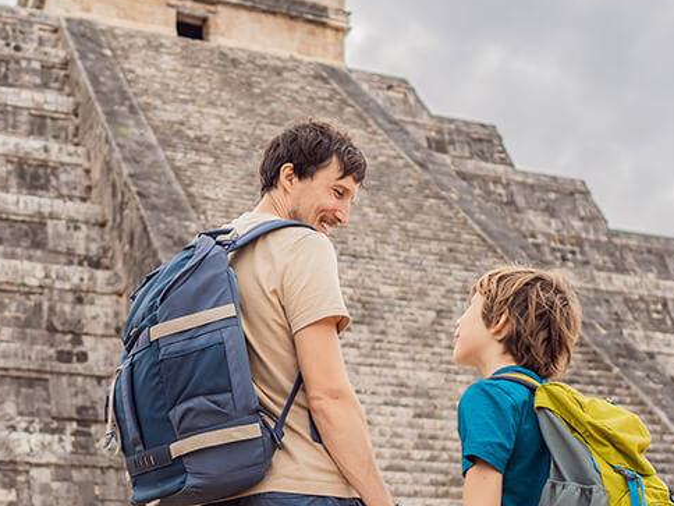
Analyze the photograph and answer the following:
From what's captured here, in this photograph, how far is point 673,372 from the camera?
16511 millimetres

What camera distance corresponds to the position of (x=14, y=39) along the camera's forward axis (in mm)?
20484

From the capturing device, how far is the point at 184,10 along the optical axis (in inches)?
958

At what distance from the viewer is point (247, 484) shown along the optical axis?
2598 mm

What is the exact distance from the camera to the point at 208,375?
268cm

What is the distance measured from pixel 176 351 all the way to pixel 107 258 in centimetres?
1182

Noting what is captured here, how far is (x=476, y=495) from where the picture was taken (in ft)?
8.13

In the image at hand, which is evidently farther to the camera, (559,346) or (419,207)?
(419,207)

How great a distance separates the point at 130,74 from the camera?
66.4 ft

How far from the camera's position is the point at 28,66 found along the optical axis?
19181 millimetres

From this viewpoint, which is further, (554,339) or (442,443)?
(442,443)

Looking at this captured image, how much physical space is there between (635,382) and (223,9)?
1386 cm

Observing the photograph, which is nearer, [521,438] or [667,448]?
[521,438]

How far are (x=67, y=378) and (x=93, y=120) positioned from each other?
6.18m

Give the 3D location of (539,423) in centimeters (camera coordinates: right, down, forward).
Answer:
(49, 41, 265)

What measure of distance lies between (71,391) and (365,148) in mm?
9210

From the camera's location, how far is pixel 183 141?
17.3m

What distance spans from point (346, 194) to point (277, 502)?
931 millimetres

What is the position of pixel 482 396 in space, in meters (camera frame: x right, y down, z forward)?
(0.34, 0.34, 2.62)

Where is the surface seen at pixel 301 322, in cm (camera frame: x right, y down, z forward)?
(-9, 18, 281)

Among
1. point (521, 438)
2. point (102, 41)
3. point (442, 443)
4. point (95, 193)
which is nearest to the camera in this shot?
point (521, 438)

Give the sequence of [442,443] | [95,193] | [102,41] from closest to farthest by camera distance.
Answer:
1. [442,443]
2. [95,193]
3. [102,41]

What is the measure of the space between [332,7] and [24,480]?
57.4ft
